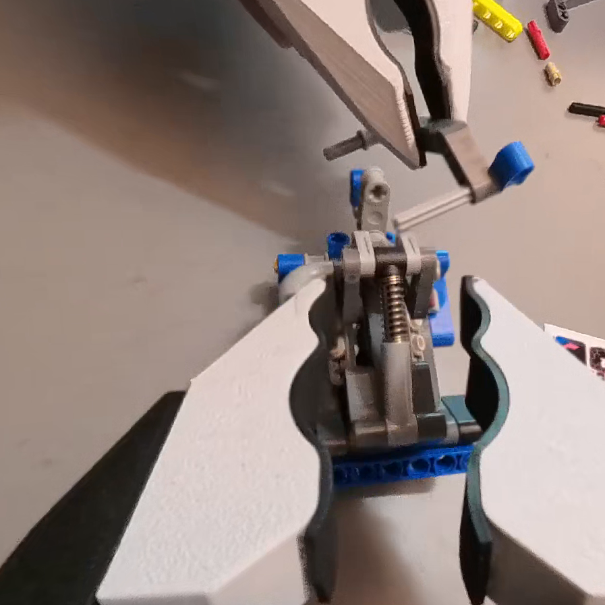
> So how far is the buggy chassis at (386, 355) from point (148, 286)? (in mm)
89 mm
> is point (142, 521) behind the buggy chassis at (386, 355) depth-wise
Write 1 for yes and 0 for no.
0
> If I'm looking through this camera, how far away is point (483, 131)? (in mm)
246 mm
> Is point (564, 465) less than 120 mm out from the lens? Write 1 for yes and 0 for no.
1
